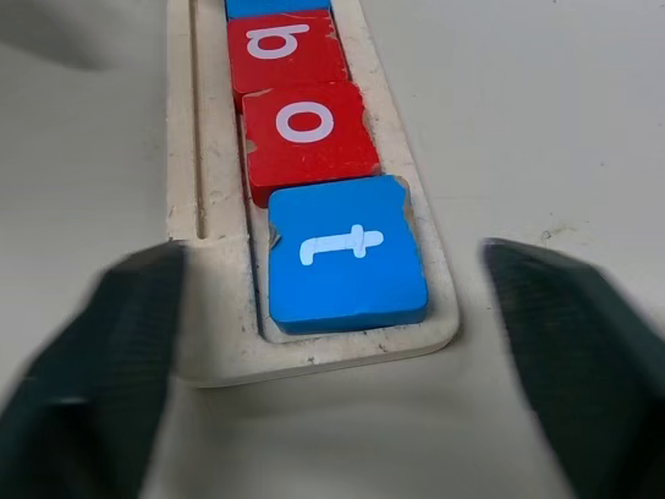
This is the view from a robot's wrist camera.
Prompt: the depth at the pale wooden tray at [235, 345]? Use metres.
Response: 0.096 m

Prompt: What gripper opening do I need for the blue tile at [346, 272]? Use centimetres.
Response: 3.0 cm

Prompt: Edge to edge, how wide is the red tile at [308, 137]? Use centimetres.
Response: 2.9 cm

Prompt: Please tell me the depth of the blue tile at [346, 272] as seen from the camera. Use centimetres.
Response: 9.5 cm

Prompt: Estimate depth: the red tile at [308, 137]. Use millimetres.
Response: 115 mm

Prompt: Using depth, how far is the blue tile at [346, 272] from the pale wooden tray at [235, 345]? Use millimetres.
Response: 27 mm

